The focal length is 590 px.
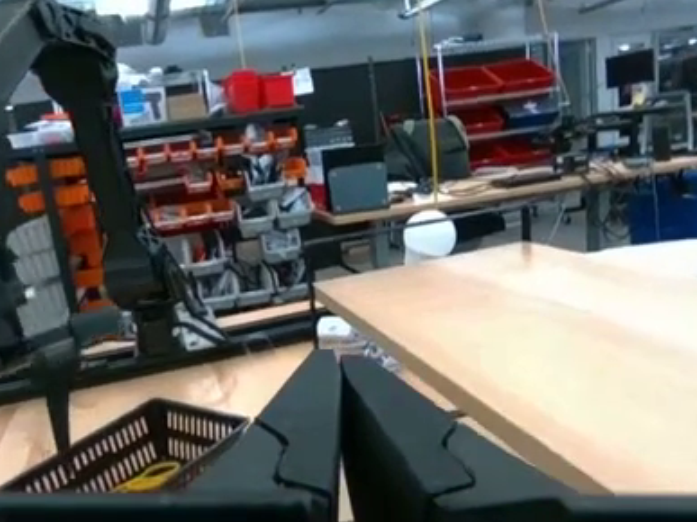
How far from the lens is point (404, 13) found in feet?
15.267

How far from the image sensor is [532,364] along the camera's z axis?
272 mm

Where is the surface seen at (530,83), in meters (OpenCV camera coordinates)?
(1.417, -1.399, 4.803)

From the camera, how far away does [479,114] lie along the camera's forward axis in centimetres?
473.3

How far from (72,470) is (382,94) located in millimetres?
4561

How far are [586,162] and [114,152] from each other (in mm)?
2763

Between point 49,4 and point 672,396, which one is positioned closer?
point 672,396

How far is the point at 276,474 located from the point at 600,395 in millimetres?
212

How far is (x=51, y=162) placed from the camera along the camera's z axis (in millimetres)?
2439

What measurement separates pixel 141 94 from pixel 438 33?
319.1cm

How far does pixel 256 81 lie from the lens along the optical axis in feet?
7.627

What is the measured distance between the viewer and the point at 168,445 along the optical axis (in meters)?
0.496

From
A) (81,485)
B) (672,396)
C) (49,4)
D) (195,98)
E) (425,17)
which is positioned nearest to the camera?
(672,396)

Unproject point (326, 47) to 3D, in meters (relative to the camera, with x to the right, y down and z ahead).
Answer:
(-0.180, -1.665, 4.576)

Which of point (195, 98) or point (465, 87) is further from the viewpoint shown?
point (465, 87)

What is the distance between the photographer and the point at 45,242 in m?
2.563

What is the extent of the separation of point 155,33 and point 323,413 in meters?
4.713

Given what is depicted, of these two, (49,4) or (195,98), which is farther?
(195,98)

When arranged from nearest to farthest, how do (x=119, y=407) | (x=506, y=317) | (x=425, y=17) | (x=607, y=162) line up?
(x=506, y=317)
(x=119, y=407)
(x=607, y=162)
(x=425, y=17)

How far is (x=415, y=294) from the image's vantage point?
403 mm

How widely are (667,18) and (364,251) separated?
3712 mm

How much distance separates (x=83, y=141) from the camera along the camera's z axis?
0.603 metres

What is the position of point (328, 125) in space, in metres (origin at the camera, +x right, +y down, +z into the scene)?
(-0.167, -1.066, 4.599)
